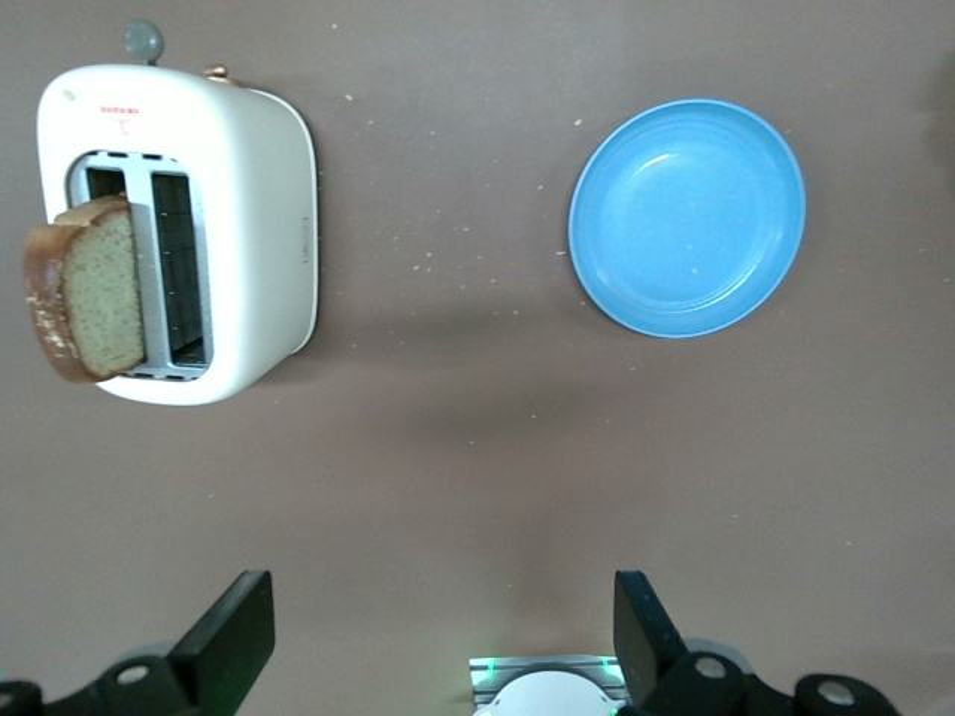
(1) Could you tell me the width of the empty blue plate?
Solution: 7.9 in
(2) Between the white toaster and the empty blue plate, which is further from where the shot was taken?
Solution: The empty blue plate
